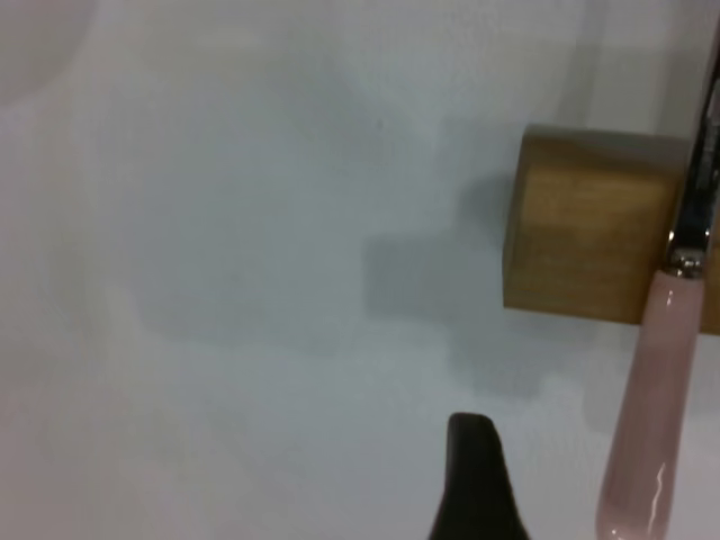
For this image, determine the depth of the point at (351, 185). 166 millimetres
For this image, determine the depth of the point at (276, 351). 189 millimetres
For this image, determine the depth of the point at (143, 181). 176 millimetres
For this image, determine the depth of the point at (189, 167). 172 millimetres
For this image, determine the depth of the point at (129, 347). 197 millimetres
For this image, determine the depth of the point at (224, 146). 168 millimetres
